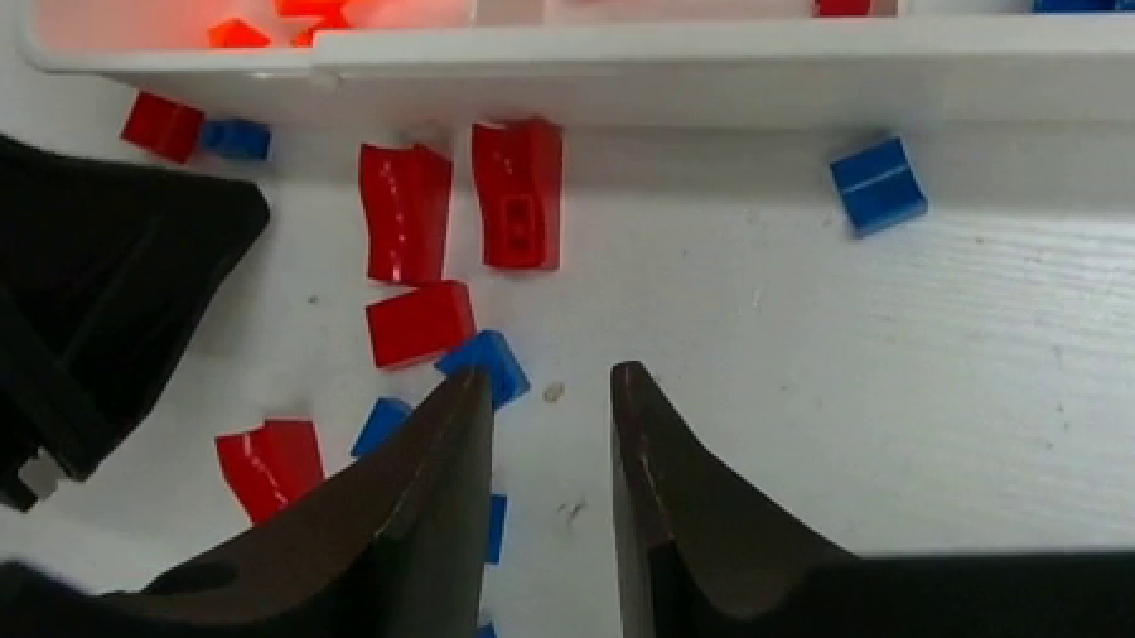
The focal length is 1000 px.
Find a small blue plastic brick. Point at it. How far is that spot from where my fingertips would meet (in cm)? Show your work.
Where the fingertips would meet: at (550, 386), depth ≈ 14.9 cm
Small blue plastic brick: at (873, 180), depth ≈ 21.2 cm
Forward = object depth − fingertip depth = 21.2 − 14.9 = 6.3 cm
Right of the fingertips ≈ 6.6 cm
Down from the fingertips ≈ -3.5 cm
Distance = √(forward² + right² + down²) = √(6.3² + 6.6² + (-3.5)²) = 9.8 cm
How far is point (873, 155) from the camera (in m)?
0.212
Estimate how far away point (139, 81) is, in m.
0.226
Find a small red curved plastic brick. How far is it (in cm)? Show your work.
Pixel: (404, 180)
Opposite edges: (400, 283), (406, 150)
Size in pixels = √((406 − 400)² + (283 − 150)²) = 133 px
Real size ≈ 3.2 cm
Distance from the camera = focal length × real size / size in pixels = 1000 × 3.2 / 133 = 24.1 cm
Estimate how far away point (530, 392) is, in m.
0.234
